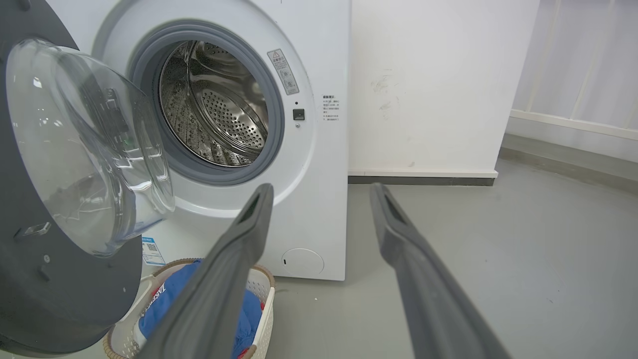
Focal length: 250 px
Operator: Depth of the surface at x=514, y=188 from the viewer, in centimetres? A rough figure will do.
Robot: Approximately 110 centimetres.
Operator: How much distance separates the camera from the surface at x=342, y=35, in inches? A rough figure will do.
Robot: Approximately 16 inches.
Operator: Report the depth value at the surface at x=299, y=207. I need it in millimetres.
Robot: Approximately 568 millimetres.
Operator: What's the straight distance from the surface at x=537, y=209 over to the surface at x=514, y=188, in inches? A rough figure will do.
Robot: Approximately 7 inches.
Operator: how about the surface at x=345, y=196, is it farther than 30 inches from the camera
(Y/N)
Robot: N.
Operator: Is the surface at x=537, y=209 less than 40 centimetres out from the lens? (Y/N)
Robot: N.
